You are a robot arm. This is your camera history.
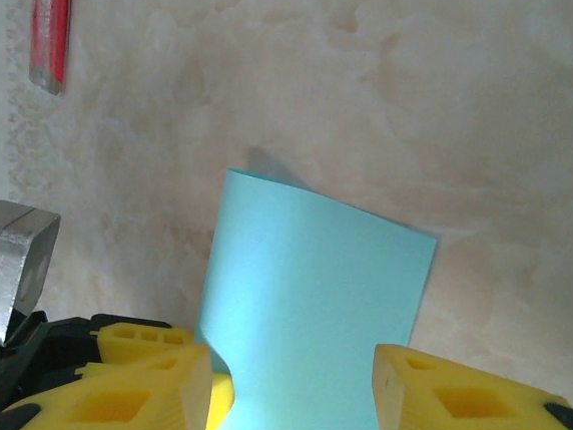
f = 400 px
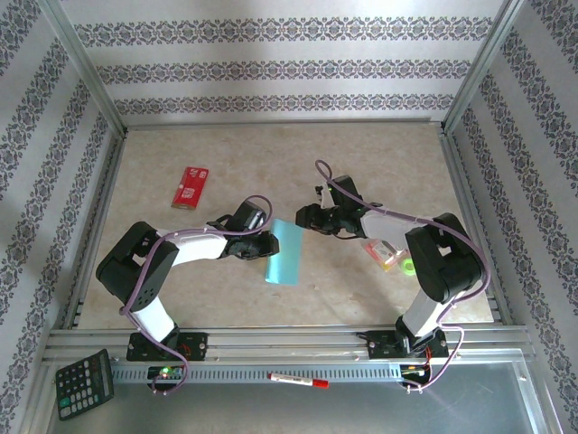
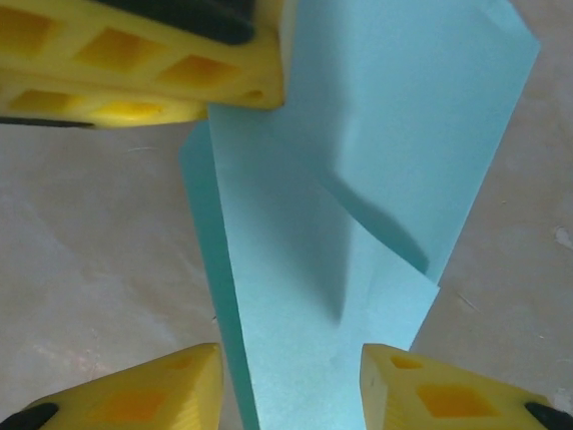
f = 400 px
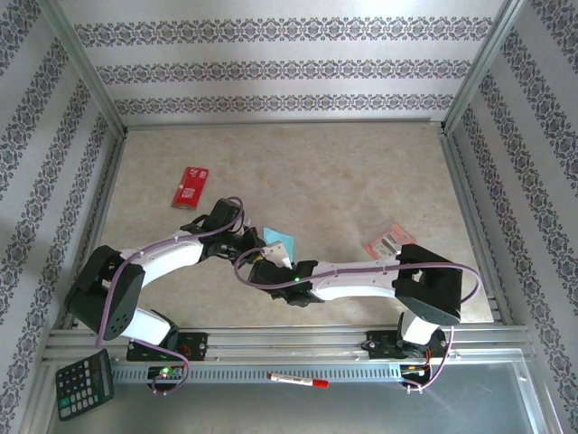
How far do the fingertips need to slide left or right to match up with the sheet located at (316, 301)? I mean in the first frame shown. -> 0.4 inches to the right.
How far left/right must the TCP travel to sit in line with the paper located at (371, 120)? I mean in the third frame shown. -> 1.1 inches to the right.
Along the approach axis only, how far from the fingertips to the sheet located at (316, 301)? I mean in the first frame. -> Around 2.1 inches.
